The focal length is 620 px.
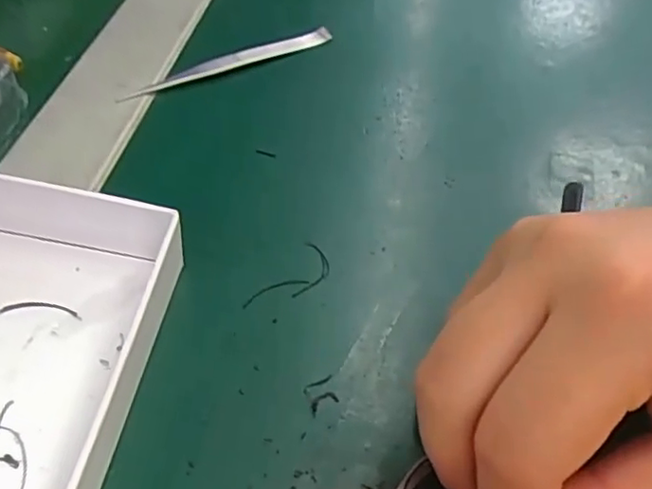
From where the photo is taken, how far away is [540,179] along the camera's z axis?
100.6 cm

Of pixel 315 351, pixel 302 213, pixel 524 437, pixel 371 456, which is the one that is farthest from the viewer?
pixel 302 213

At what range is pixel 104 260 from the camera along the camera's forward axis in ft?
0.682

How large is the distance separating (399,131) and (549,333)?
156 mm

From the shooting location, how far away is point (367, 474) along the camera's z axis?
173mm

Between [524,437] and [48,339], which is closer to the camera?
[524,437]

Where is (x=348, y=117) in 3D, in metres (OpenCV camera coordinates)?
(0.010, -0.056, 0.273)

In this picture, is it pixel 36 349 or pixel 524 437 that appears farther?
pixel 36 349

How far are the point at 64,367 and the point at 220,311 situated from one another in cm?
4.9

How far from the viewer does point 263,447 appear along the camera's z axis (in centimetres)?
17.5

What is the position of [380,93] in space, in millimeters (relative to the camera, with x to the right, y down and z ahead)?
(25, -70, 288)

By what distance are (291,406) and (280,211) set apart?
0.262 ft

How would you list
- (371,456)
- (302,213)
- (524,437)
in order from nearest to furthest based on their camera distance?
(524,437) < (371,456) < (302,213)

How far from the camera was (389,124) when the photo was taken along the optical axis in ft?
0.899

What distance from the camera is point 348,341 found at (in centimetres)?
20.0

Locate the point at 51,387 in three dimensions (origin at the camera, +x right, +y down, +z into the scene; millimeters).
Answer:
(-79, 41, 179)

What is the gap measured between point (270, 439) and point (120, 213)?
0.084 metres

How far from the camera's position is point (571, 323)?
0.128m

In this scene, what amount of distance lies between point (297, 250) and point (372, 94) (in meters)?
0.101

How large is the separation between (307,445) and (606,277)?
3.74 inches

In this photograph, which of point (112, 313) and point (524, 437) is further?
point (112, 313)

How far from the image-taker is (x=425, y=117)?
279 millimetres

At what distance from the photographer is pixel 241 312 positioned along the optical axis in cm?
20.4
